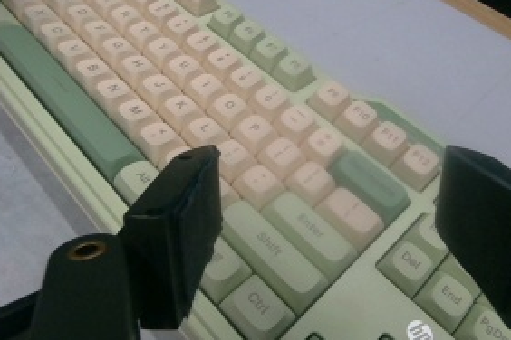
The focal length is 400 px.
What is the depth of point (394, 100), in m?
0.279
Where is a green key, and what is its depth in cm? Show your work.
Location: (86, 123)
Opposite edges: (49, 111), (78, 86)
Size in pixels = √((78 − 49)² + (111 − 86)²) = 38 px
Physical size ≈ 1.7 cm
Distance from the camera = focal length × physical size ÷ size in pixels = 400 × 1.7 ÷ 38 = 17.9 cm
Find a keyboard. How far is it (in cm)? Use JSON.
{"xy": [131, 69], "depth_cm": 20.1}
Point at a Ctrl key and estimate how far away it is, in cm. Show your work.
Location: (258, 311)
Opposite edges: (233, 291), (278, 335)
Size in pixels = √((278 − 233)² + (335 − 291)²) = 63 px
Physical size ≈ 2.2 cm
Distance from the camera = focal length × physical size ÷ size in pixels = 400 × 2.2 ÷ 63 = 14.0 cm
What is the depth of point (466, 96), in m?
0.300
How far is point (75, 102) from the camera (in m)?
0.183
